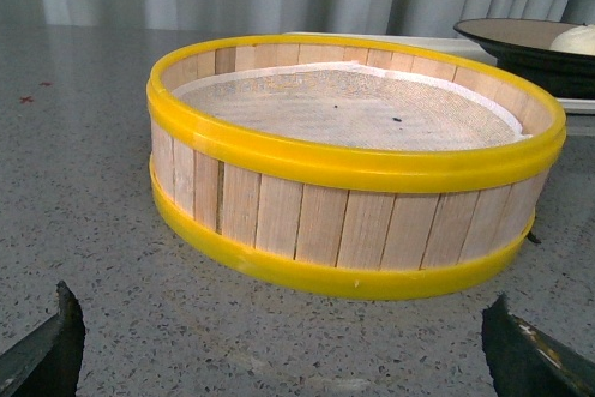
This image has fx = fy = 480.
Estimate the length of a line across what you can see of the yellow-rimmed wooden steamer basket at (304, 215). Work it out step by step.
True size ≈ 17.7 cm
Edges: (153, 137), (537, 195)
Size in the image = √((537 − 153)² + (195 − 137)²) = 388 px
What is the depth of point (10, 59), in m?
0.526
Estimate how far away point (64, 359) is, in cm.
8.7
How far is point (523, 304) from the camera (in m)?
0.208
